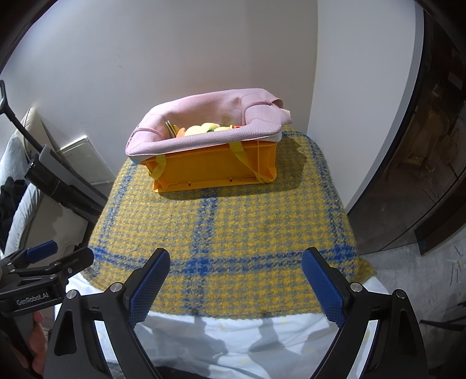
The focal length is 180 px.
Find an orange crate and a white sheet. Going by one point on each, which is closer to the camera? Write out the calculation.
Orange crate: pixel (214, 166), depth ≈ 35.1 cm
White sheet: pixel (275, 347), depth ≈ 21.0 cm
Depths: 21.0 < 35.1
Closer to the camera: white sheet
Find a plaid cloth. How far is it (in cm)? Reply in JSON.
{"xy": [235, 244], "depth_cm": 32.7}
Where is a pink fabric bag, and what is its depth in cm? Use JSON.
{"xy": [253, 108], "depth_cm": 31.5}
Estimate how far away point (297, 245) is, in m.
0.311
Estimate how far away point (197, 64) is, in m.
0.378
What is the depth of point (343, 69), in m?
0.241
